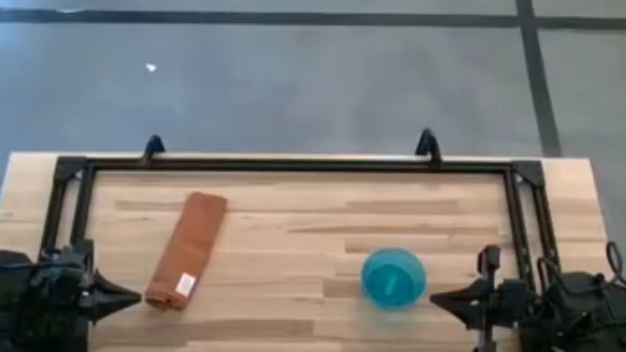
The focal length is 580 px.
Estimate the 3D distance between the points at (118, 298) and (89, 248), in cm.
9.5
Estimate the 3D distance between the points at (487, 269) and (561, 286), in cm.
12.5
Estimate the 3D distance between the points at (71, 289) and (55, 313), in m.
0.057
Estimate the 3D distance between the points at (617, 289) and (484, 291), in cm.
20.0
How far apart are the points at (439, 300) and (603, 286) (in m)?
0.220
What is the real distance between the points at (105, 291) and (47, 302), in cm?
8.4
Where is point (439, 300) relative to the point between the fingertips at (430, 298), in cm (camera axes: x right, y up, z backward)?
1.1, -0.2, 0.9
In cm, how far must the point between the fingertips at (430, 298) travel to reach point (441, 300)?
1.7
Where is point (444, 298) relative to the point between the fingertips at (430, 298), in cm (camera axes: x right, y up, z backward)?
2.1, 0.0, 0.4
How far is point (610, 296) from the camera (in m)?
0.852
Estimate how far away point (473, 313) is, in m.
0.845
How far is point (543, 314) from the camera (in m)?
0.841
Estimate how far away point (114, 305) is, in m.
0.874
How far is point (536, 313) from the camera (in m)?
0.841
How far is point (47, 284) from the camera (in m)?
0.832
